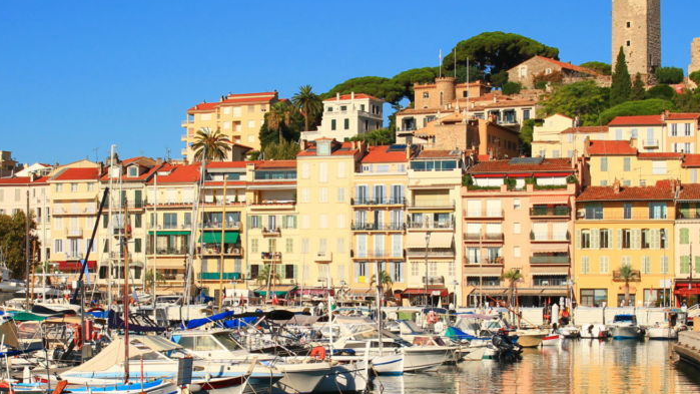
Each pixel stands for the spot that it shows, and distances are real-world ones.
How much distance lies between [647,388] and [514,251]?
4029 centimetres

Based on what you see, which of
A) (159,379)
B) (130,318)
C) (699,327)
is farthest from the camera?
(699,327)

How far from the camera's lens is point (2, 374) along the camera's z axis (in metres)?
29.2

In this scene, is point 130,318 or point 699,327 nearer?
point 130,318

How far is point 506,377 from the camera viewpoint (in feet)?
143

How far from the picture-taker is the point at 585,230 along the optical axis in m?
78.4

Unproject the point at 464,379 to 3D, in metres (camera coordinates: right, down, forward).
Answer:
(4.47, 7.14, 42.53)

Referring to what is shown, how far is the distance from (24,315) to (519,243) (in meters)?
45.3

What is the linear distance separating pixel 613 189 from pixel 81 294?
50.8 meters

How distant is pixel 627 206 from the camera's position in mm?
77939

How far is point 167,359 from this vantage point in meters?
30.3

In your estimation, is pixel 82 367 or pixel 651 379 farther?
pixel 651 379

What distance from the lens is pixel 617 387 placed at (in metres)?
39.3

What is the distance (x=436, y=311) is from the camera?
67.4 metres

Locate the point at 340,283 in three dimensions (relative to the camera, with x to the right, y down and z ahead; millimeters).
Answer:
(-667, 6357, 79808)

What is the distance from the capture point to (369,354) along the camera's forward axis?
136 feet

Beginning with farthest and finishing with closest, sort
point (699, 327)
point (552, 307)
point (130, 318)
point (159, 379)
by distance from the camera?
point (552, 307), point (699, 327), point (130, 318), point (159, 379)

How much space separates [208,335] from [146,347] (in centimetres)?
480

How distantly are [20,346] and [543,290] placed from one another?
1809 inches

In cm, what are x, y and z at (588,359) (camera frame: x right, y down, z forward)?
(1160, 791, 5325)

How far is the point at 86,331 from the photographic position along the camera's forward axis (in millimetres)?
39685

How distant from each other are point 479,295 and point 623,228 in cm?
1119

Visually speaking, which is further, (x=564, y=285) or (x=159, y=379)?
(x=564, y=285)
